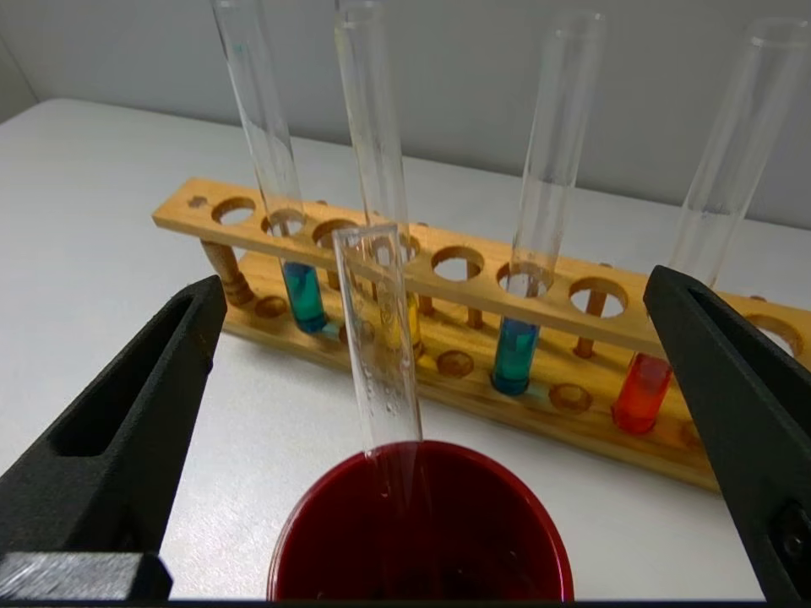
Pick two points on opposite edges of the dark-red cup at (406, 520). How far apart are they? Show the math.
Actual size ≈ 7.5 cm
Edges: (288, 520), (552, 521)
Size in the image = √((552 − 288)² + (521 − 520)²) = 264 px
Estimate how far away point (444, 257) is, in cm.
24.4
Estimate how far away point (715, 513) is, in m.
0.239
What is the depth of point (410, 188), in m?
0.432
